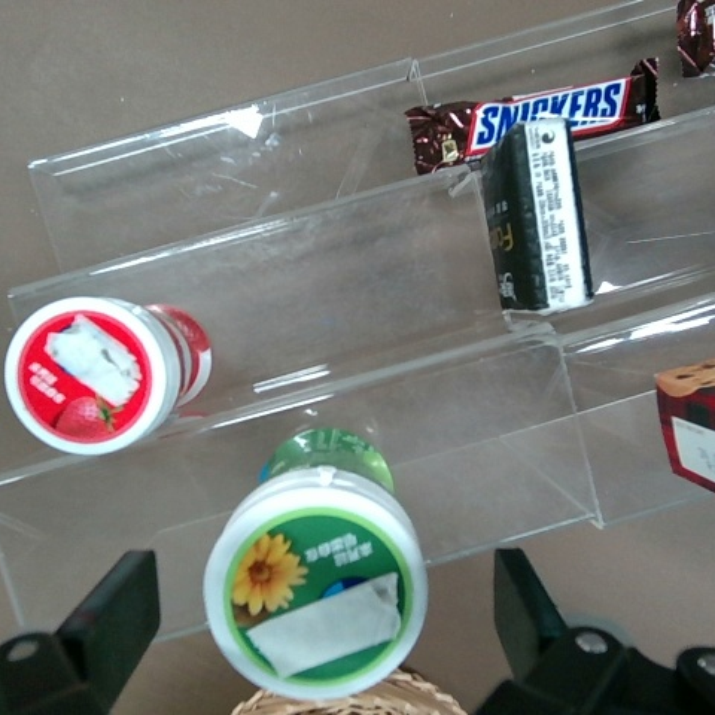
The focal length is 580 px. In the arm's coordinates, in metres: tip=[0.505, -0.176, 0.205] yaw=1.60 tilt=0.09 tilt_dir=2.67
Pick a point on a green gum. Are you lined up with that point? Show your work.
Green gum: pixel (316, 583)
Spot straight below the gripper: (328, 555)
Gap right in the picture: about -0.002 m
Gap up in the picture: about 0.000 m
Picture right, in the arm's axes = (cos(yaw), sin(yaw)) = (cos(1.60), sin(1.60)) = (-0.029, 1.000)
Picture up, in the arm's axes = (-sin(yaw), cos(yaw)) = (-1.000, -0.029)
Move = gap right * picture right + gap up * picture up = -0.002 * (-0.029, 1.000) + 0.000 * (-1.000, -0.029) = (0.000, -0.002) m
Target = tip + move = (0.505, -0.176) + (0.000, -0.002) = (0.505, -0.178) m
Length of the move = sqrt(0.000^2 + (-0.002)^2) = 0.002 m
Lined up (within 0.02 m)? 0.002 < 0.02, so yes
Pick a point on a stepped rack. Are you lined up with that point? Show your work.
Stepped rack: pixel (329, 282)
Spot straight below the gripper: (328, 555)
Gap right in the picture: about -0.002 m
Gap up in the picture: about 0.091 m
Picture right, in the arm's axes = (cos(yaw), sin(yaw)) = (cos(1.60), sin(1.60)) = (-0.029, 1.000)
Picture up, in the arm's axes = (-sin(yaw), cos(yaw)) = (-1.000, -0.029)
Move = gap right * picture right + gap up * picture up = -0.002 * (-0.029, 1.000) + 0.091 * (-1.000, -0.029) = (-0.091, -0.005) m
Target = tip + move = (0.505, -0.176) + (-0.091, -0.005) = (0.414, -0.181) m
Length of the move = sqrt((-0.091)^2 + (-0.005)^2) = 0.091 m
Lined up (within 0.02 m)? 0.091 >= 0.02, so no
